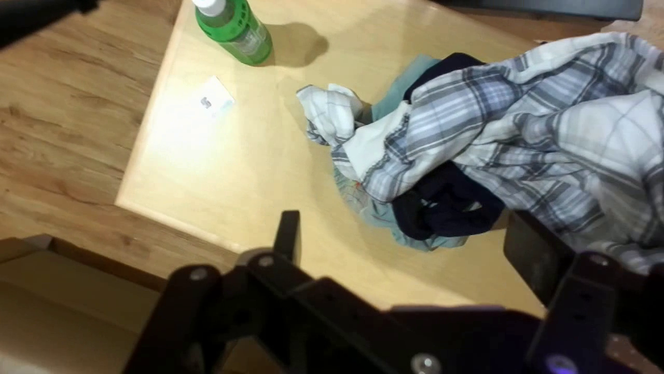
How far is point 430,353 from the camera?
0.071 metres

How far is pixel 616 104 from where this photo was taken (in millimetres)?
316

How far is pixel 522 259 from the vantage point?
147 millimetres

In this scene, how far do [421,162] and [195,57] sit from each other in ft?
1.369

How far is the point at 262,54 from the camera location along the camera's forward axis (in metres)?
0.580

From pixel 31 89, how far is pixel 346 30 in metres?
0.984

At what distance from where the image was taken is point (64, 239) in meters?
1.106

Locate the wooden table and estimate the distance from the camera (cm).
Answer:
[233, 171], 62.9 cm

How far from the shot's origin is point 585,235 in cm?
42.2

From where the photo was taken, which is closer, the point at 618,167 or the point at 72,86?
the point at 618,167

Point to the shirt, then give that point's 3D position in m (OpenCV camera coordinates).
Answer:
[457,115], at (0.134, -0.079, 0.413)

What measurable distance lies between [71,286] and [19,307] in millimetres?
141

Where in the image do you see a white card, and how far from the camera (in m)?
(213, 97), 0.623 m

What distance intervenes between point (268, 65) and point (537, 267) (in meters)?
0.558

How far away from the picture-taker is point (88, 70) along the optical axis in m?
1.056

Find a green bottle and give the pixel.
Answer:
[244, 39]

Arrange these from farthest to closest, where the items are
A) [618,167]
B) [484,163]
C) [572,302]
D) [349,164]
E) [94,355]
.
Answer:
1. [94,355]
2. [349,164]
3. [484,163]
4. [618,167]
5. [572,302]

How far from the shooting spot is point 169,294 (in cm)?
9.9

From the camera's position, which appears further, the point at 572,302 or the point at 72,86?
the point at 72,86

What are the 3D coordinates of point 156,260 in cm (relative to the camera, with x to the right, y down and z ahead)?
(-51.7, 21.2, 111.1)

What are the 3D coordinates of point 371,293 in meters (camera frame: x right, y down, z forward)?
(0.062, 0.176, 0.636)
